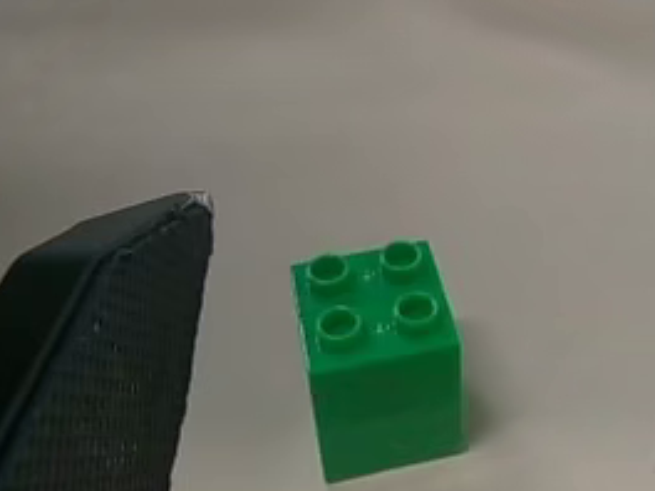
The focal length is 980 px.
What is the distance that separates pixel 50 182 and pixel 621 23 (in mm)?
197

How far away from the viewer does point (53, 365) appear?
0.229 ft

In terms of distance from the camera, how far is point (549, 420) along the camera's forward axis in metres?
0.222

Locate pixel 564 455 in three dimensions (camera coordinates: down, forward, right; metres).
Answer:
(0.045, 0.215, 0.052)

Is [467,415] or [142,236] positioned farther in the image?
[467,415]

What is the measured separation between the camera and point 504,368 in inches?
9.19

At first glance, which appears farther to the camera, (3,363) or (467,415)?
(467,415)

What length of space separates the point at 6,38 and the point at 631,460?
0.843ft

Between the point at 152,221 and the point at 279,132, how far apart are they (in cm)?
21.5

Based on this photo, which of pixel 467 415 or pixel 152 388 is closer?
pixel 152 388

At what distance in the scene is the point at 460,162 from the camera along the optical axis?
28.5 cm

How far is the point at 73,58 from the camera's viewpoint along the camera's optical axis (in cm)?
34.3

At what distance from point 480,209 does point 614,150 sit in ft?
0.162

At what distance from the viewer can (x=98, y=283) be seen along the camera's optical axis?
0.078 m

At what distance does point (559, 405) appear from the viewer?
22.5 cm

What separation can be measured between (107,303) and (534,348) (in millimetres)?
173

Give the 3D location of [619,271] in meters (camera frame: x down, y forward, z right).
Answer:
(0.007, 0.249, 0.075)

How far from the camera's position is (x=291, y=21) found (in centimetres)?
34.9

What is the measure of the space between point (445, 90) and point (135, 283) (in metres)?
0.241

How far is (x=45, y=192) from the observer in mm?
294

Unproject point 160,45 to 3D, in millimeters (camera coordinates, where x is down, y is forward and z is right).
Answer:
(-70, 344, -57)
